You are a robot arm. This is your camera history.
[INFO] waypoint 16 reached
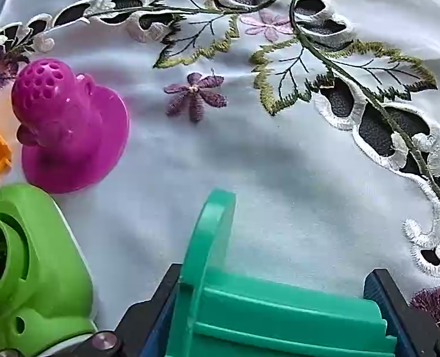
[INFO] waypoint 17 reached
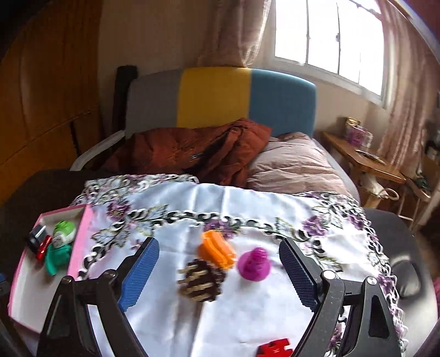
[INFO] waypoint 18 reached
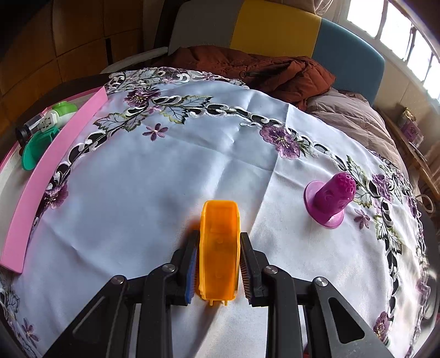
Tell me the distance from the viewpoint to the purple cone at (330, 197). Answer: 133 millimetres
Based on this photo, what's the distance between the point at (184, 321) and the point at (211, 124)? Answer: 199 millimetres
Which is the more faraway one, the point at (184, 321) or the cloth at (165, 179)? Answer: the cloth at (165, 179)
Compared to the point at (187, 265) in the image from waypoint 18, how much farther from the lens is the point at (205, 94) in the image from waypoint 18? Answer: 158 millimetres
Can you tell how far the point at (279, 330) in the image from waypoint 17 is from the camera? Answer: 164 millimetres
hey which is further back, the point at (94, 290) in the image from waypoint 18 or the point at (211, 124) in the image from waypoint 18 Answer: the point at (211, 124) in the image from waypoint 18
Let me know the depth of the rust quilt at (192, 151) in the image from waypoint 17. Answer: 623 millimetres
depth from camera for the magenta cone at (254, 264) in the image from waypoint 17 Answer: 230 millimetres
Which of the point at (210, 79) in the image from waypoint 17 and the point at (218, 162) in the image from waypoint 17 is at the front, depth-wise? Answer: the point at (218, 162) in the image from waypoint 17
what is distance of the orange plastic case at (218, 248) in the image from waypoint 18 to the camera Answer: 98 millimetres
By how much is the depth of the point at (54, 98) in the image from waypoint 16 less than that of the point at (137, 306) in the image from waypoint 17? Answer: 63 millimetres
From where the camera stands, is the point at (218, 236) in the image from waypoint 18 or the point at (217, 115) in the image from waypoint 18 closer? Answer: the point at (218, 236) in the image from waypoint 18
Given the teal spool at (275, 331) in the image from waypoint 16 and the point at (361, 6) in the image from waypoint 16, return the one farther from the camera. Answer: the point at (361, 6) in the image from waypoint 16
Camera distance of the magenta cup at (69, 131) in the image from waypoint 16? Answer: 130 millimetres
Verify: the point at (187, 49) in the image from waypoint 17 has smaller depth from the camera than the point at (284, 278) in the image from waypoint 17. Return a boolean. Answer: false
